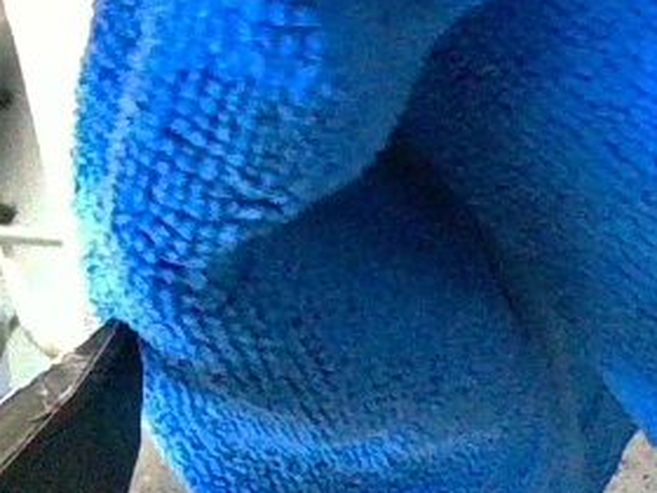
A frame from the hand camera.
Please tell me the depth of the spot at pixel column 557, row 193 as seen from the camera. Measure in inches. 4.3 in, roughly.
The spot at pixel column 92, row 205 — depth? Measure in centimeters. I'd estimate 9.1 cm.
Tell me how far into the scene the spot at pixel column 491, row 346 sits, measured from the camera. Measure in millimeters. 127 mm.
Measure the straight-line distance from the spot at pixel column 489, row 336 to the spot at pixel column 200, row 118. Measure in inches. It comes to 2.5 in.
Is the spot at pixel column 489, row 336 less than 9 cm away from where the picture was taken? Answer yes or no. no
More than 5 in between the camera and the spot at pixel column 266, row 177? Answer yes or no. no
